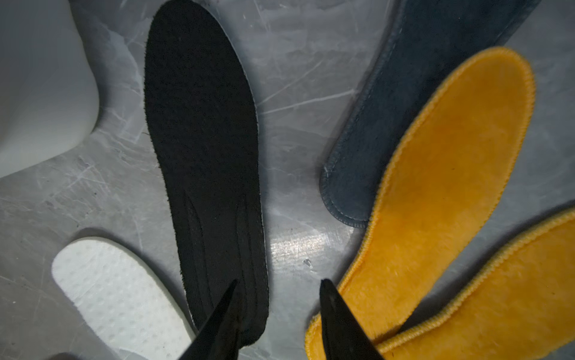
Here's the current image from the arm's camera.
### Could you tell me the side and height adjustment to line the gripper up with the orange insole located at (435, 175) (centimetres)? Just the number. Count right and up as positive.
(10.1, 2.9)

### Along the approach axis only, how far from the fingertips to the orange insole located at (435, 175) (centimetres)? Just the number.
5.8

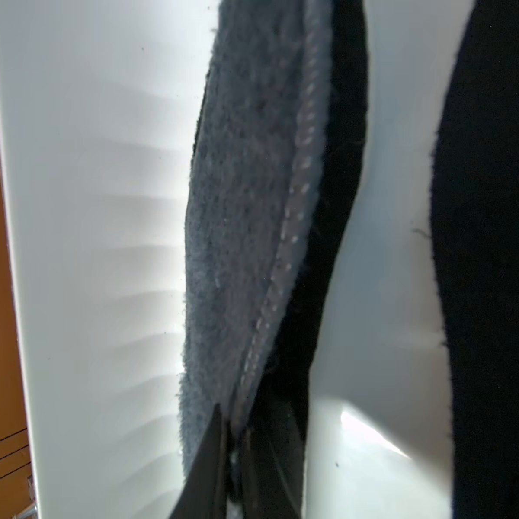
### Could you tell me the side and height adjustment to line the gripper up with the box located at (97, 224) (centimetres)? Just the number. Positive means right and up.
(-6.2, 4.1)

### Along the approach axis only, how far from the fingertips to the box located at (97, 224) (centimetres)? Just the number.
5.8

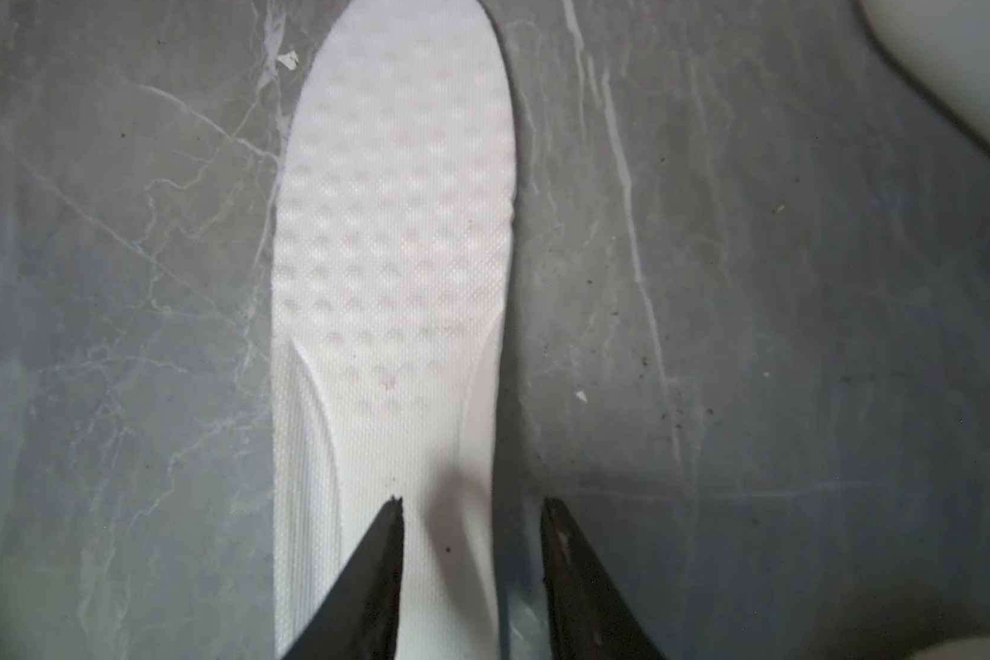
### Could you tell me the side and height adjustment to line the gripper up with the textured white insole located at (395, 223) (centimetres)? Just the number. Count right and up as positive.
(-2.4, 5.2)

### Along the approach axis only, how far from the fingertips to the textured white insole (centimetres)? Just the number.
5.3

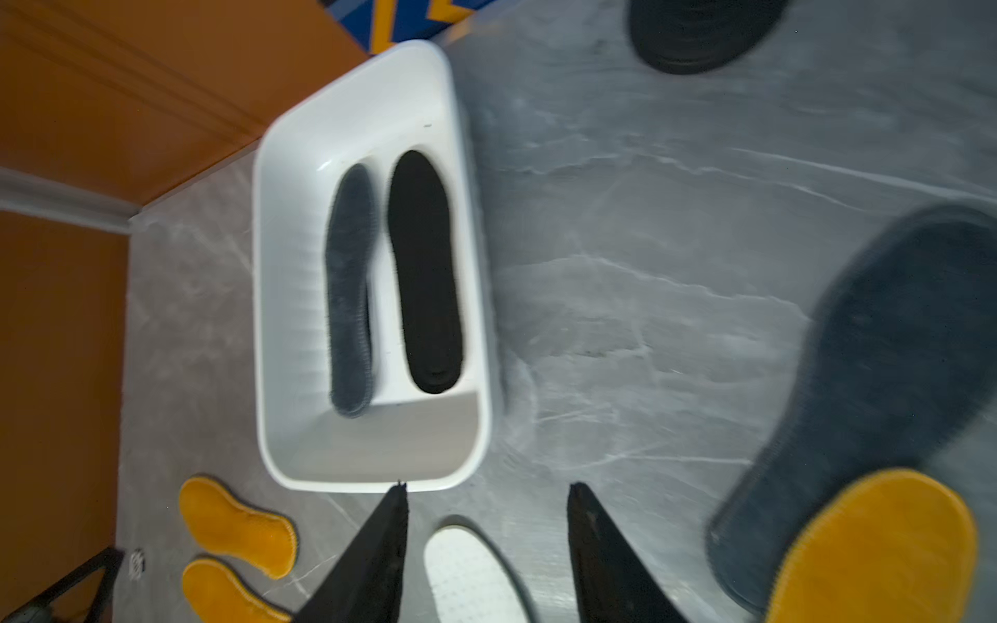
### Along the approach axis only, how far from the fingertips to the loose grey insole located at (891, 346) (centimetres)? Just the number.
12.2

